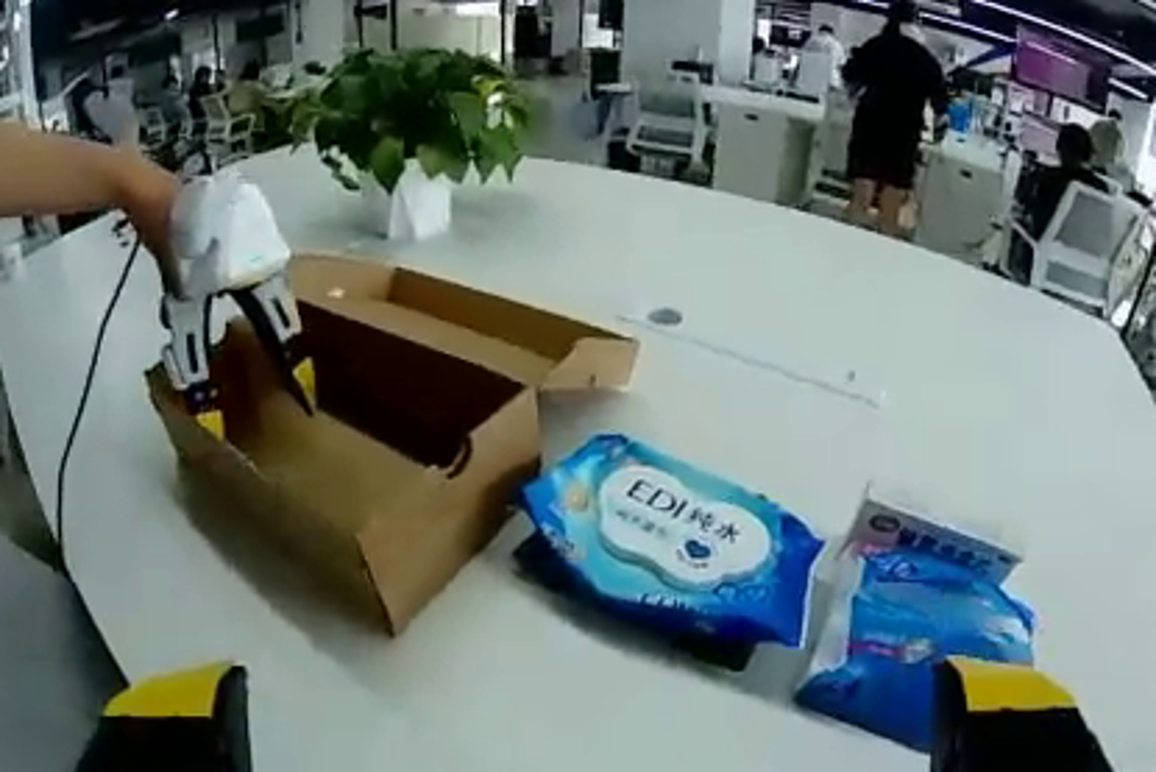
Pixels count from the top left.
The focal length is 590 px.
How far is the small blue soft pack seen at x=658, y=539 from where the picture was taken in mm?
333 mm.

How long do you think the small blue soft pack seen at x=658, y=539 is in mm?
174 mm.

Estimate the camera's range to the potted plant. (in mm)
688 mm.

how far is the small blue soft pack seen at x=658, y=539 from the potted plant seen at x=399, y=121 in real life
(in mm)
656 mm.

